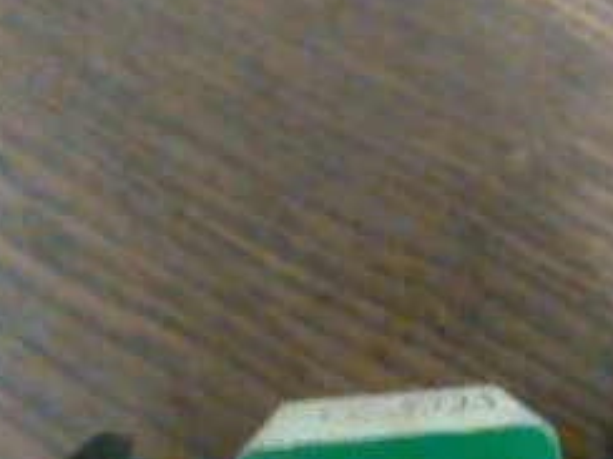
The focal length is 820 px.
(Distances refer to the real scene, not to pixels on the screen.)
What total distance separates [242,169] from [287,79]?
0.55 inches

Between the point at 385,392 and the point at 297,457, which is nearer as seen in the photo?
the point at 297,457

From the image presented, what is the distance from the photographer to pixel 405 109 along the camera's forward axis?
0.110m

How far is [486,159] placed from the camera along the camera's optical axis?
109 mm

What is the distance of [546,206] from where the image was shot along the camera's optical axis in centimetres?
10.8

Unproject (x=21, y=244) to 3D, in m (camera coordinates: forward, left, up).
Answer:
(0.113, 0.039, -0.002)

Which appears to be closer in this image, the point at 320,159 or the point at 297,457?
the point at 297,457

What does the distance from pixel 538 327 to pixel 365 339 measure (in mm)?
23

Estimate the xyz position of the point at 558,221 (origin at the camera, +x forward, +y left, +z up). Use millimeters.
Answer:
(107, -34, 1)

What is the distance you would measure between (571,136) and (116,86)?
6.3cm

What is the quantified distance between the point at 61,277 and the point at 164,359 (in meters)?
0.018

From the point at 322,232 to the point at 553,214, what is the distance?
3.1 cm

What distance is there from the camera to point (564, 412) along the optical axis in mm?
105

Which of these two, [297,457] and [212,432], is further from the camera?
[212,432]

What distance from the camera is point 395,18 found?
0.366ft

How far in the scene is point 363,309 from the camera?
0.356ft

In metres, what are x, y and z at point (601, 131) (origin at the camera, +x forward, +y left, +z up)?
(0.108, -0.040, 0.013)

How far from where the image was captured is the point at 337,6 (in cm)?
11.2

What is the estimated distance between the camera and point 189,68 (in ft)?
0.372

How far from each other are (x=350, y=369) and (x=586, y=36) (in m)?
0.055

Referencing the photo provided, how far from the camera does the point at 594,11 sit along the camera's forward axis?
10.9 centimetres
